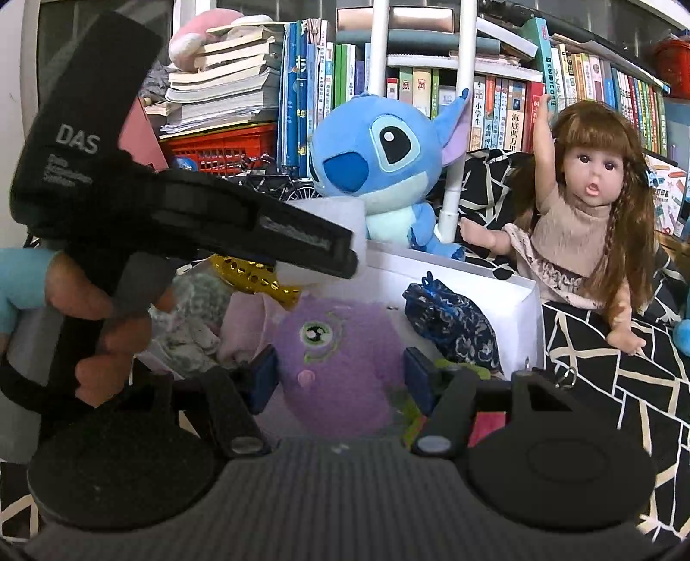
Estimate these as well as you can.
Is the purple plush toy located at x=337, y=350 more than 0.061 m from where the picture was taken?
Yes.
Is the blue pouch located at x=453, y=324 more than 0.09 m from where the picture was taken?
Yes.
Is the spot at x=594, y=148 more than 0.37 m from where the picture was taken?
No.
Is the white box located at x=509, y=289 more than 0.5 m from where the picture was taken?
No.
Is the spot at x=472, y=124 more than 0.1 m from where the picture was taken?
Yes.
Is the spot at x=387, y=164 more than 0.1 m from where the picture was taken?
Yes.
